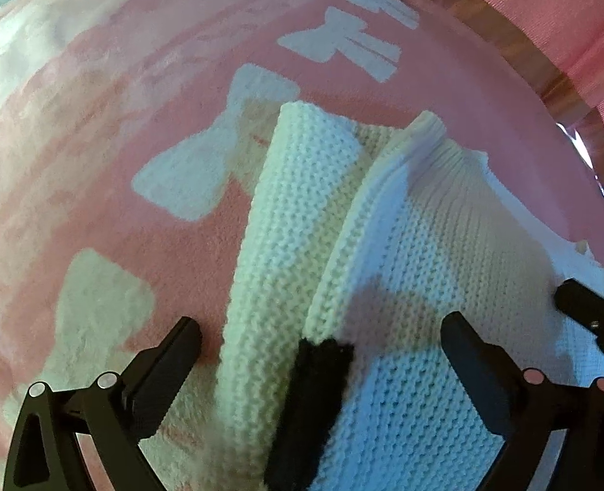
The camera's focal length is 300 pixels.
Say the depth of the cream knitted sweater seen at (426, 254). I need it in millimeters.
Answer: 118 mm
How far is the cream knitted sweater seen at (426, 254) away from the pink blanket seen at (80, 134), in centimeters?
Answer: 18.3 cm
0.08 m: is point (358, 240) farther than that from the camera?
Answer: yes
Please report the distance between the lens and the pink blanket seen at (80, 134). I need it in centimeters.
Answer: 11.7 cm
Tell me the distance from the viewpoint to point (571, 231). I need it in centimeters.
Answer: 22.9 cm
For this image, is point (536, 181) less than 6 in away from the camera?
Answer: no
